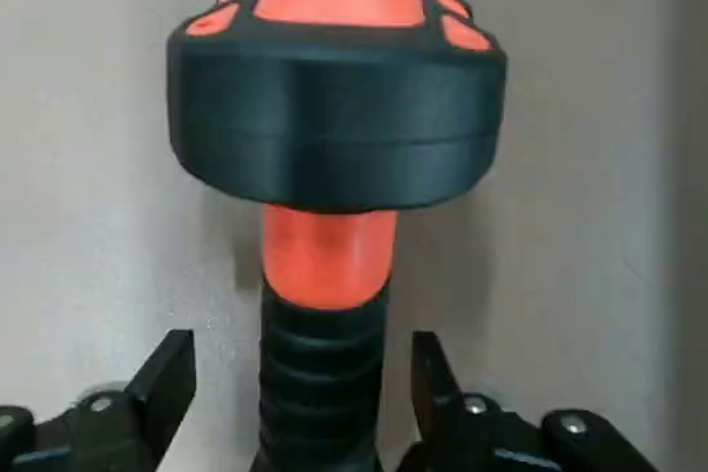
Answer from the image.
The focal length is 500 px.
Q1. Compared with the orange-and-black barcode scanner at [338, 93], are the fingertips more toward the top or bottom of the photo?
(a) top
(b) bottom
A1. (b)

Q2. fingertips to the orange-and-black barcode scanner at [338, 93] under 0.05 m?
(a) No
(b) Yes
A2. (a)

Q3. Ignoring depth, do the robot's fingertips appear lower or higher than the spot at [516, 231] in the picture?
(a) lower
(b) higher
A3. (a)

